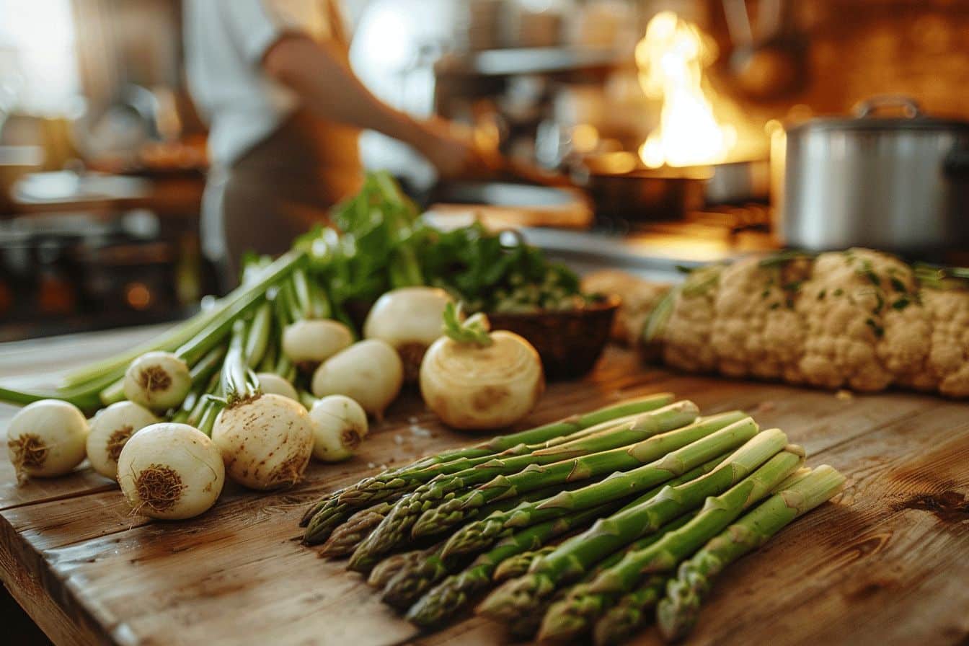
Operator: The asparagus spear located at (479, 450) to the turnip with root tendril located at (259, 427), how far in meters? Round it.
Robot: Around 0.10 meters, point to point.
Operator: From the camera, how far is the small white onion located at (171, 471) in meters? Round it.
Robot: 0.57 meters, roughly.
Operator: I need to know which of pixel (583, 474) and pixel (846, 293) is farther from the camera.
Robot: The farther one is pixel (846, 293).
Operator: Which is nearer in depth, pixel (646, 530) or pixel (579, 366)?
Robot: Pixel (646, 530) is nearer the lens.
Operator: Tell me the distance from the viewpoint to the turnip with root tendril located at (259, 427). (Unit: meters) Round it.
Robot: Close to 0.60 meters.
Operator: the depth at the asparagus spear located at (479, 450) in meters? Round it.
Robot: The asparagus spear located at (479, 450) sits about 0.60 meters away.
